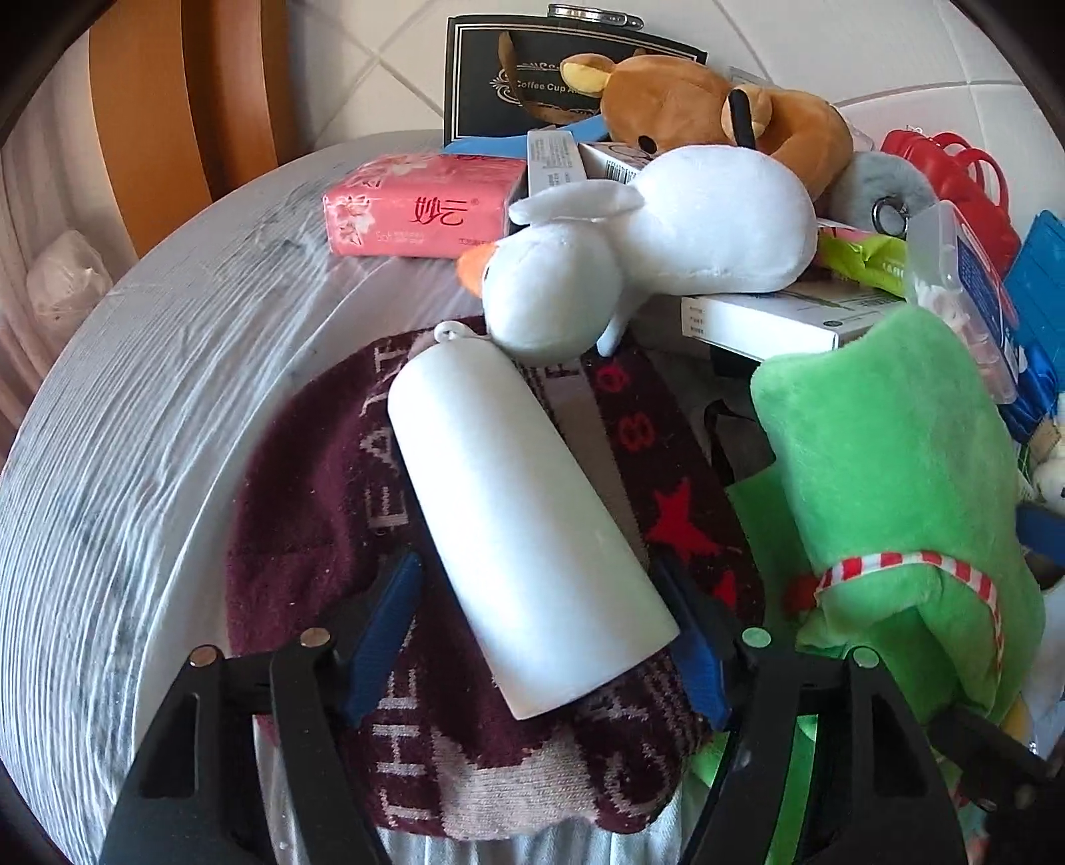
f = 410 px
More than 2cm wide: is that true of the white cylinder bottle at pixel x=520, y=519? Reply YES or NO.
YES
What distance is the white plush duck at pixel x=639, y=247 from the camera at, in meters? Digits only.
0.116
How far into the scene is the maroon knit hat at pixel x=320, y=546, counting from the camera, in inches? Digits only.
4.2
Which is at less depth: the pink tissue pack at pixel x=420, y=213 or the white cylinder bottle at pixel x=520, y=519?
white cylinder bottle
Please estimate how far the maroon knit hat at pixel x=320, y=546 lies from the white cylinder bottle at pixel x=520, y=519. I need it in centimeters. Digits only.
6.4
